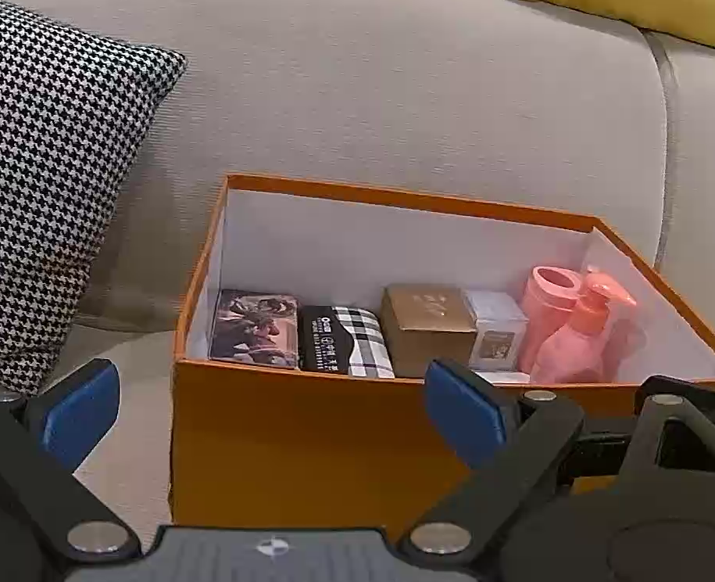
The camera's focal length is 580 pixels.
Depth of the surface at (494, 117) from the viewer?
17.6 inches.
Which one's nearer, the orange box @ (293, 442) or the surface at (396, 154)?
The orange box @ (293, 442).
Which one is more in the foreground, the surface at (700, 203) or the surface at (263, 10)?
The surface at (263, 10).
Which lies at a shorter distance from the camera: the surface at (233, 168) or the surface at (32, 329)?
The surface at (32, 329).
